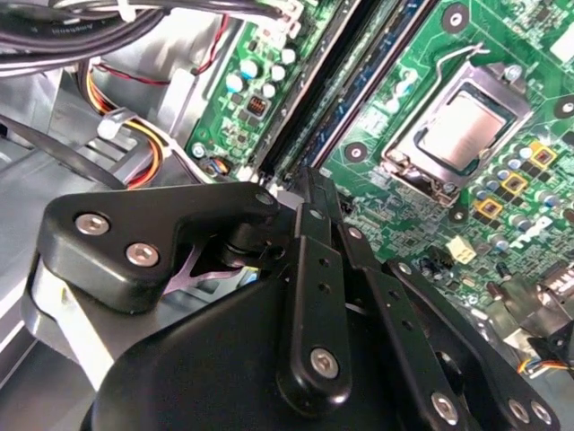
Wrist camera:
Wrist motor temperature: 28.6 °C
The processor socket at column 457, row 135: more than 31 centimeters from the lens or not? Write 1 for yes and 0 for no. 0
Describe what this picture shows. A black robotic gripper reaches into an open computer, over a green motherboard with a processor, memory slots and bundles of cables.
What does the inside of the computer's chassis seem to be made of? Bare grey metal
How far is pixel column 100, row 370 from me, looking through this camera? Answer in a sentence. From where the picture was taken, pixel column 100, row 370 is about 6.6 centimeters away.
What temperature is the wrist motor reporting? 28.6 °C
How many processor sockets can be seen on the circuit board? One
